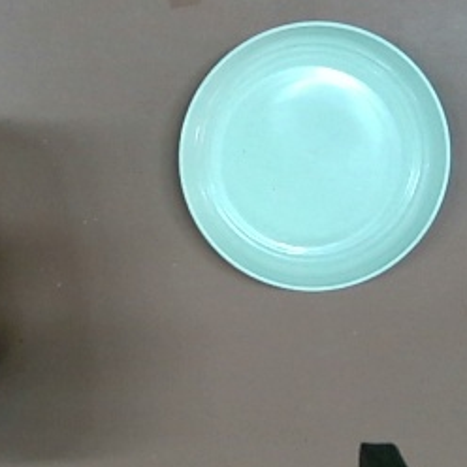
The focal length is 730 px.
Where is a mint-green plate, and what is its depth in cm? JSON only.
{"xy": [315, 149], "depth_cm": 55.2}
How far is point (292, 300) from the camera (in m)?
0.574
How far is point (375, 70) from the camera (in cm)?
53.8
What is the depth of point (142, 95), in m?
0.560
